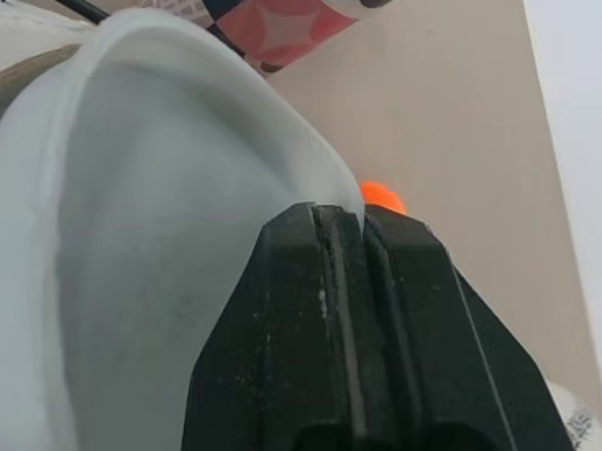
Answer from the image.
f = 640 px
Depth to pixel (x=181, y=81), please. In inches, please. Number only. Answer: 3.6
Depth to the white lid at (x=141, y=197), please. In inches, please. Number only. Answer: 3.7
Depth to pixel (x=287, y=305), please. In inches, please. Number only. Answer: 2.6
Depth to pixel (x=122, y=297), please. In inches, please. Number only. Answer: 3.6
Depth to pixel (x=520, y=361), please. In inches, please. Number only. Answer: 2.6
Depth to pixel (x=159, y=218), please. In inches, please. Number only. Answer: 3.8
